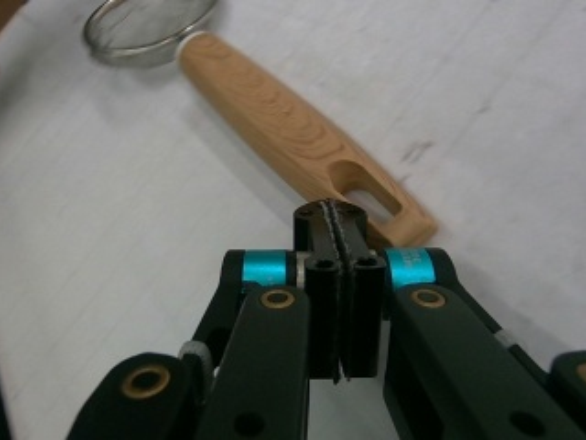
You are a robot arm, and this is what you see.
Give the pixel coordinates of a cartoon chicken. no cartoon chicken in this image
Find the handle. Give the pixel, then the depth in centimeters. (301,134), 10.9 cm
